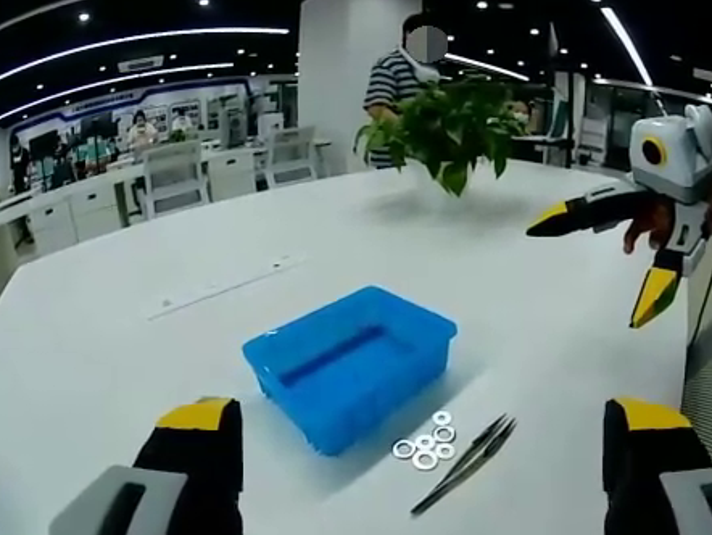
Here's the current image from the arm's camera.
> Checking: how far is the point at (395,400) from my camera right now?
[1] 57.7 centimeters
[2] 27.5 centimeters
[3] 121.1 centimeters
[2] 27.5 centimeters
> Please report the distance between the lens and the white square pillar at (350,55).
[1] 545.3 centimeters
[2] 284.4 centimeters
[2] 284.4 centimeters
> What is the true 3D distance from the white square pillar at (350,55) to the point at (186,62)?
[1] 710.0 centimeters
[2] 92.1 centimeters
[3] 359.4 centimeters
[4] 181.9 centimeters
[3] 359.4 centimeters
> what is distance of the point at (155,279) to the camera
[1] 28.2 centimeters
[2] 14.6 centimeters
[3] 54.5 centimeters
[3] 54.5 centimeters
> Has the point at (263,70) got more than 1200 centimeters of space between it and the camera?
[1] Yes
[2] No
[2] No
